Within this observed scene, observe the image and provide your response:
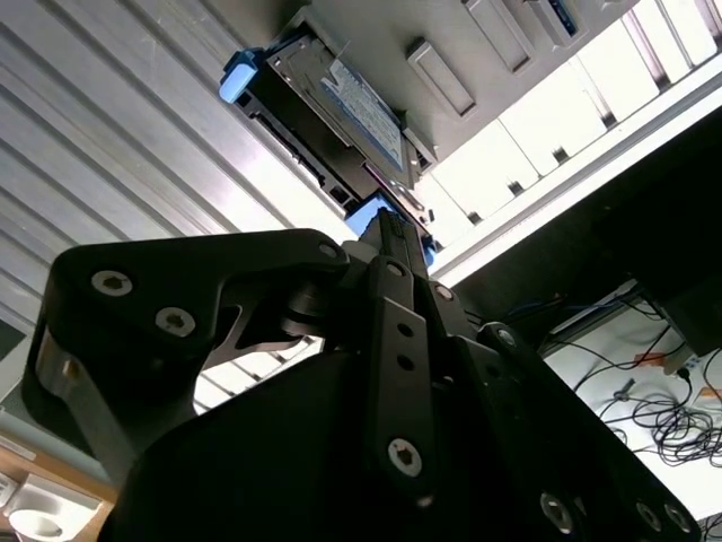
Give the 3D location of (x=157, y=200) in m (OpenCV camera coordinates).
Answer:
(-0.168, -0.056, 0.370)

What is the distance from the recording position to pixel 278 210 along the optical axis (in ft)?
1.22

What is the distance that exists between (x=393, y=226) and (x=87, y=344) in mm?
102

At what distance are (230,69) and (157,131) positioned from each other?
20.6cm

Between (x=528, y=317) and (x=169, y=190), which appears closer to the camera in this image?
(x=169, y=190)

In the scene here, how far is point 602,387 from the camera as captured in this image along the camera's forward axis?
141.7cm

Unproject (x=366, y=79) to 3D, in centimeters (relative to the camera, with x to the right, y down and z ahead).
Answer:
(0.4, -13.0, 30.6)

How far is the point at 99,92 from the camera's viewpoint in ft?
1.07

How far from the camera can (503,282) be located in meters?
1.38

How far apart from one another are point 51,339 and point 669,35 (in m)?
0.38

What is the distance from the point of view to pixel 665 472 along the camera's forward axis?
1618mm

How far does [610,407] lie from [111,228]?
1.58 m

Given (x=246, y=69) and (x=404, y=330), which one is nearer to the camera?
(x=404, y=330)

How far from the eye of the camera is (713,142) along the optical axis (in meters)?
1.14

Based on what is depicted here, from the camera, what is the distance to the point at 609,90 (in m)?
0.31

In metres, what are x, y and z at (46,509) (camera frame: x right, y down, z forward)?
(-0.495, 0.383, 0.700)

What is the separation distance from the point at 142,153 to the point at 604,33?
0.34 m

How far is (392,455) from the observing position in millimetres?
64

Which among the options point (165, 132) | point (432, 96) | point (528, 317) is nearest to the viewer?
point (432, 96)

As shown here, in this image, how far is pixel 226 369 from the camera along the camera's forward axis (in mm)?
469

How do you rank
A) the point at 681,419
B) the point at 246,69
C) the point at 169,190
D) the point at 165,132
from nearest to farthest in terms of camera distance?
the point at 246,69 → the point at 165,132 → the point at 169,190 → the point at 681,419

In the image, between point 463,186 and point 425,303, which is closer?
point 425,303
